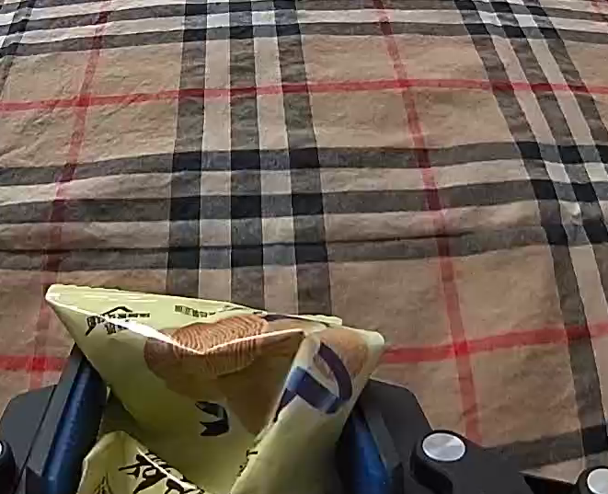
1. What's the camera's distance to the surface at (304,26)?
185 mm.
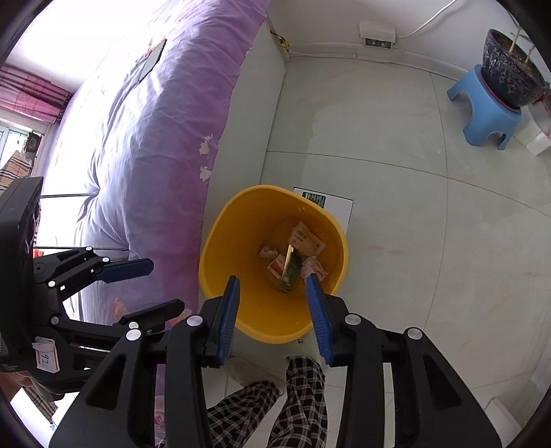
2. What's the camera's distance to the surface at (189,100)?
296 mm.
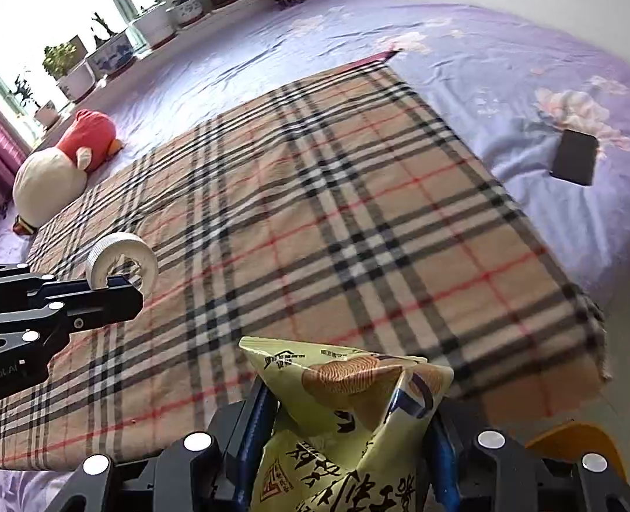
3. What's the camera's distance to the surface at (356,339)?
173 mm.
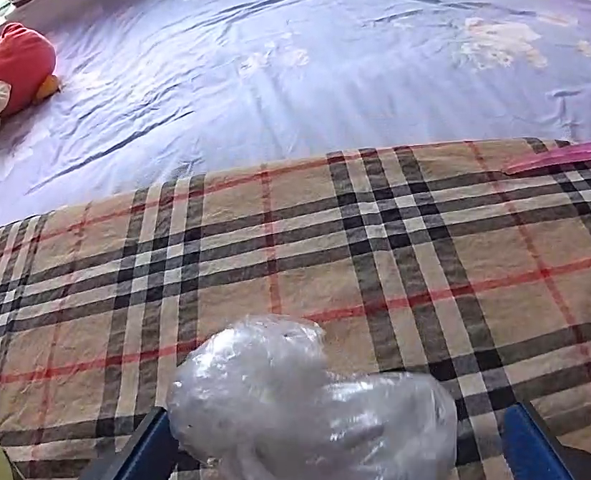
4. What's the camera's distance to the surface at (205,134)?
673 mm.
